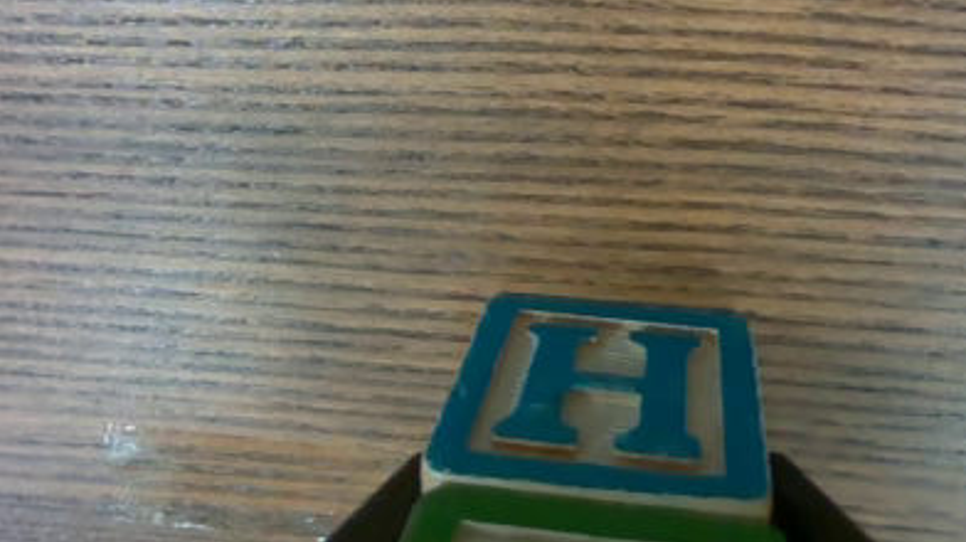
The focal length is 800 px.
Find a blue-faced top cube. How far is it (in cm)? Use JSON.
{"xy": [604, 400], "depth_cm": 7.6}
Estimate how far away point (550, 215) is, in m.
0.090
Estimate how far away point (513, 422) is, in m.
0.073
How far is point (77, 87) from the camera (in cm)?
8.8
